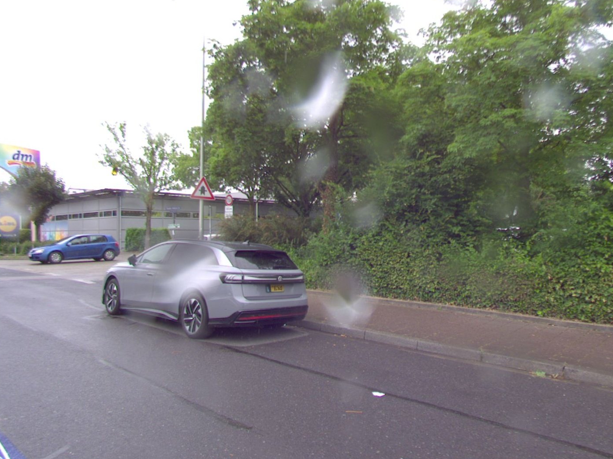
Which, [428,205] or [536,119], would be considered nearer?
[536,119]

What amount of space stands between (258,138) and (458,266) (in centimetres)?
799

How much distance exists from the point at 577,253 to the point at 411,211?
3506 mm

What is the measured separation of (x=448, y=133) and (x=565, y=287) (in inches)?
153

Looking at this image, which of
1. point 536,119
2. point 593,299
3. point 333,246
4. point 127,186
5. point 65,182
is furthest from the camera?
point 65,182

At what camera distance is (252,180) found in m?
21.0

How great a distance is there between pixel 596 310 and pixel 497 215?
8.87ft

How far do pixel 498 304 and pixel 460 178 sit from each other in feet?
10.3

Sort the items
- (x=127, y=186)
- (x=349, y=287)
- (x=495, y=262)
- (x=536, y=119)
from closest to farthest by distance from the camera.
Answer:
(x=536, y=119) < (x=495, y=262) < (x=349, y=287) < (x=127, y=186)

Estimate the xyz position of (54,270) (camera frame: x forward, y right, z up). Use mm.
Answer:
(21056, -11374, -1797)

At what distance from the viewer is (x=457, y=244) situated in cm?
861

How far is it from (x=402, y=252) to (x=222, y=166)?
10.8 metres

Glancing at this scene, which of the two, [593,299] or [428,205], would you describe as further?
[428,205]

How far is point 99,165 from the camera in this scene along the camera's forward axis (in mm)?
30062

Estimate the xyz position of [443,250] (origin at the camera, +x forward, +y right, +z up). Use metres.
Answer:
(8.73, 2.82, -0.41)

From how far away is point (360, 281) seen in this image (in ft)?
33.2

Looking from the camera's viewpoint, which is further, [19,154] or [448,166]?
[19,154]

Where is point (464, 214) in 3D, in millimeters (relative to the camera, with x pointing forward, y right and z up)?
(9242, 3438, 325)

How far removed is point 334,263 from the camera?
10692 millimetres

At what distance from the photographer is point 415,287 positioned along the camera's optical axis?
9084 mm

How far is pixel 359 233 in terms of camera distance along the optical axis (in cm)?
1031

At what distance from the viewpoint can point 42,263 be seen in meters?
22.9

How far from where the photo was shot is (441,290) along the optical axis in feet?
28.6
